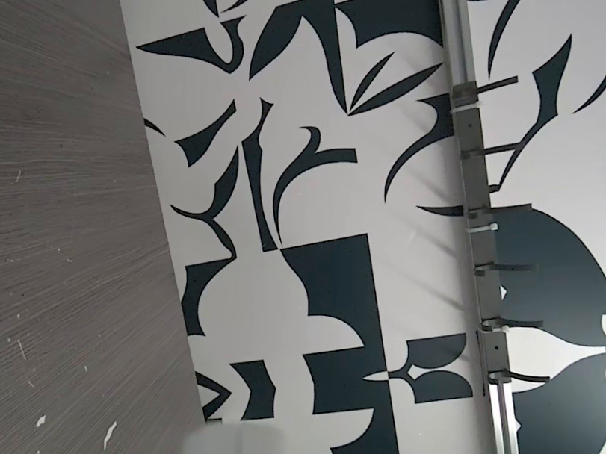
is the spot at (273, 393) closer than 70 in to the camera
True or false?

true

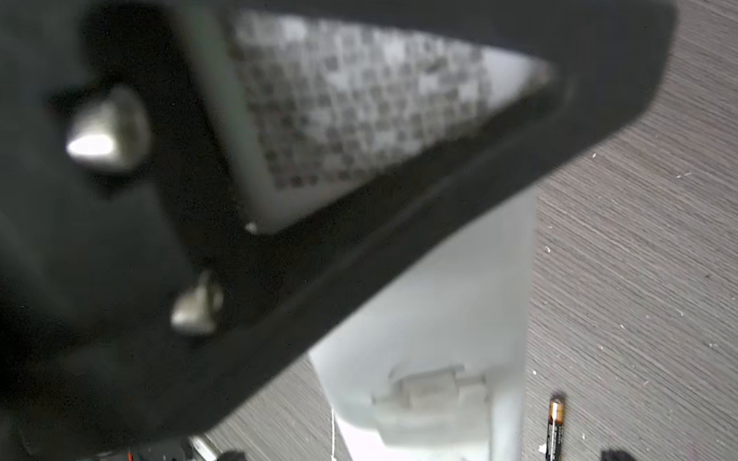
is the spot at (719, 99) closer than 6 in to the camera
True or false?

false

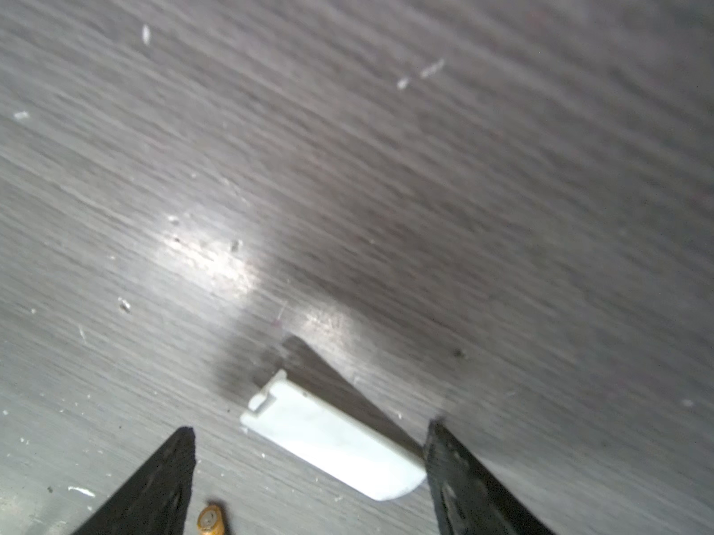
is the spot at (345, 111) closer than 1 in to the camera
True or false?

false

